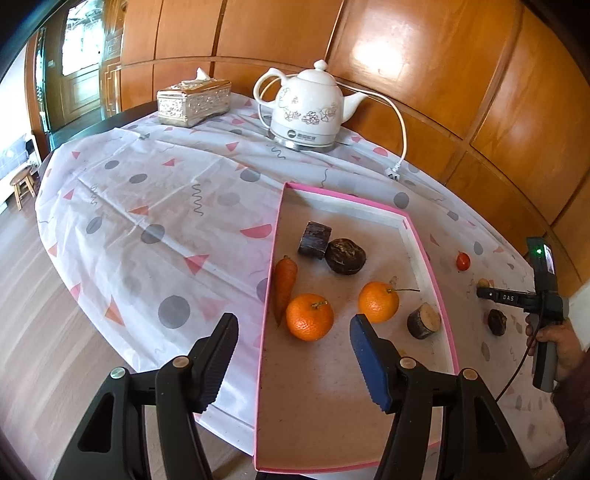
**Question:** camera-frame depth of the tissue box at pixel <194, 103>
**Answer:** 395 millimeters

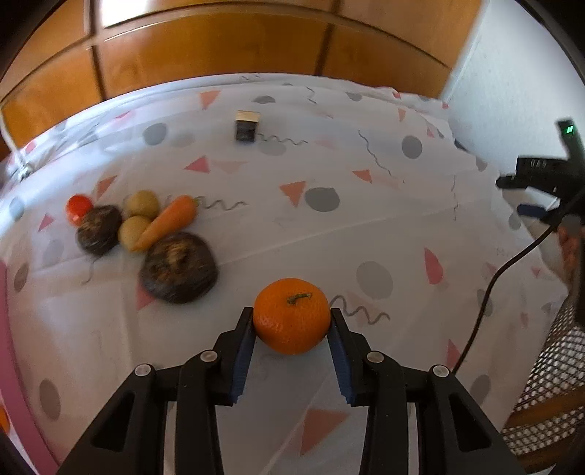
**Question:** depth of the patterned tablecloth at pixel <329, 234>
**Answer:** 170 millimeters

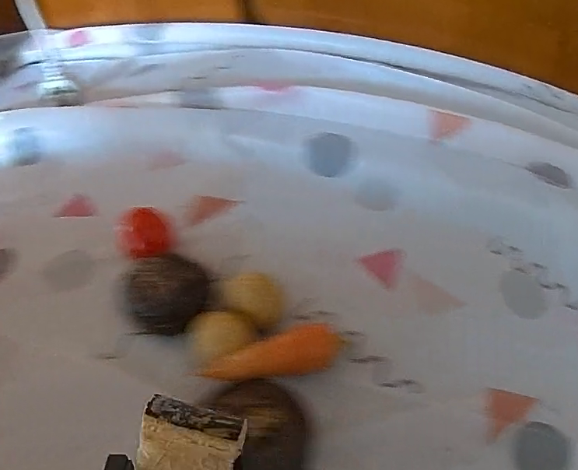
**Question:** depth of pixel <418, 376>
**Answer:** 201 millimeters

